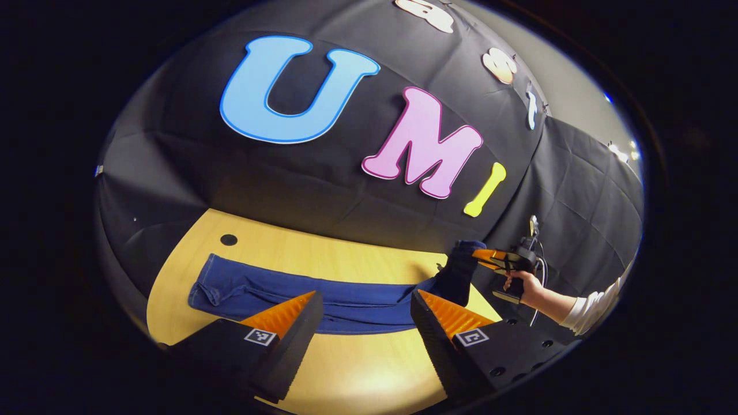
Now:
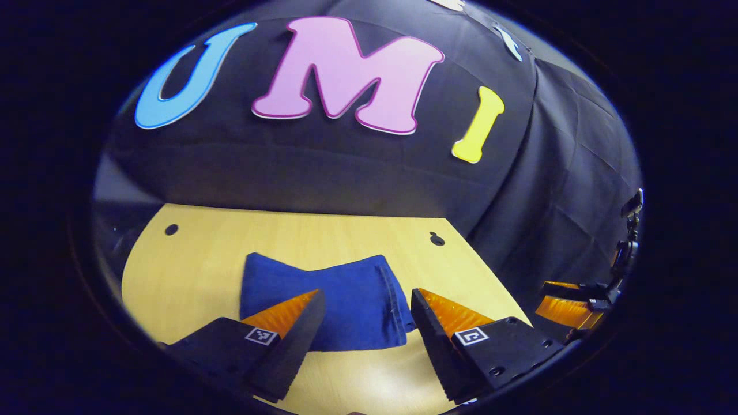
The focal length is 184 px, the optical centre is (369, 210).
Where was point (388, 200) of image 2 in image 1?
[415, 236]
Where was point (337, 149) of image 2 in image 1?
[399, 203]
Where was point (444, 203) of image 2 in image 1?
[448, 243]
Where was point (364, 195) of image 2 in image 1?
[403, 231]
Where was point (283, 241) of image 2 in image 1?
[349, 255]
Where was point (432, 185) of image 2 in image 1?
[444, 229]
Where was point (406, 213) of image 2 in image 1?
[422, 245]
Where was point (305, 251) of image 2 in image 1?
[364, 264]
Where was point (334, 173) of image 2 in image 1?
[391, 216]
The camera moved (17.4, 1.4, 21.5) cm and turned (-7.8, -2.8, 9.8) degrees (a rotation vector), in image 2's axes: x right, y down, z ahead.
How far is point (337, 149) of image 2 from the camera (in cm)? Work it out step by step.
In image 1: (399, 203)
Lens distortion: too large to triangulate
Estimated depth ≈ 34.0 cm
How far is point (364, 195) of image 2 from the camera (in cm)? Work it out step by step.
In image 1: (403, 231)
Lens distortion: small
With the camera's turn undone = (403, 231) rotated by (7.8, 2.8, -9.8) degrees = (413, 199)
Shift in x = 413 - 364 = 49 px
Pixels from centre = 413 - 369 = 44 px
Depth = (focal length × move right - pixels from centre × move ahead) / shift = (184 × 17.4 - 44 × 21.5) / 49 = (3201.6 - 946) / 49 = 2255.6 / 49 = 46.0 cm
